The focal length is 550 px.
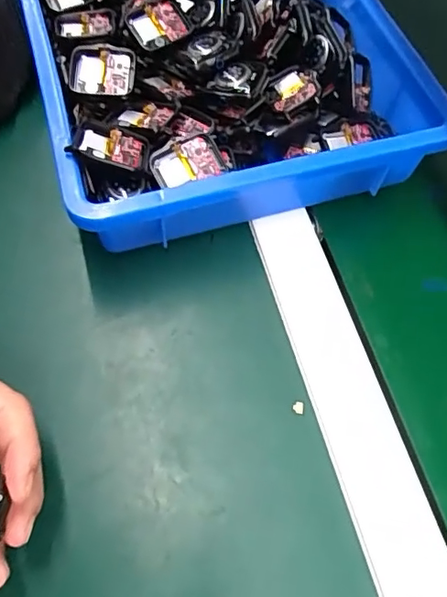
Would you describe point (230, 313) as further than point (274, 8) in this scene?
No

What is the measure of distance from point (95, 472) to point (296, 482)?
0.358ft

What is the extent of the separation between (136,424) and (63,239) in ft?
0.440

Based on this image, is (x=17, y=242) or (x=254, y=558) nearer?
(x=254, y=558)

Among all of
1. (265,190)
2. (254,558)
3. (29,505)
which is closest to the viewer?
(29,505)

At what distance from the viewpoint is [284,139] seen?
369 millimetres

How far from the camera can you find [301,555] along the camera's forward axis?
0.287m

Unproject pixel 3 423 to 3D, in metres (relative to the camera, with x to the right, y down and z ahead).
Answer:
(-0.101, 0.057, 0.254)

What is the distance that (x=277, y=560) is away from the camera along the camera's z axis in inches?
11.27

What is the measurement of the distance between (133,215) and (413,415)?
0.200m

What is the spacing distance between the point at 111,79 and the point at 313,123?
0.463ft

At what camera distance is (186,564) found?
286 mm

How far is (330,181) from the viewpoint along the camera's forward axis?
35.0cm

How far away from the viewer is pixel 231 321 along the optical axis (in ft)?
1.132

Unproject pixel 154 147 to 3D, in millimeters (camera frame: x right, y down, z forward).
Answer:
(-43, -94, 335)

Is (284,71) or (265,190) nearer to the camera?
(265,190)

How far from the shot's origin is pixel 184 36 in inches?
15.54

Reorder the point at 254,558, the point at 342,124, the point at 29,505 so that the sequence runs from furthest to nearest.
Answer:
the point at 342,124 → the point at 254,558 → the point at 29,505

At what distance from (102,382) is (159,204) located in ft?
0.360

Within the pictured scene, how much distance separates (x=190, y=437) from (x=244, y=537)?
5.9 cm

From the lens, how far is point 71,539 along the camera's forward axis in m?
0.287

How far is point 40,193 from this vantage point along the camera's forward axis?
377 mm

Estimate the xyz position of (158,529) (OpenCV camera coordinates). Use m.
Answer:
(-0.034, 0.121, 0.292)
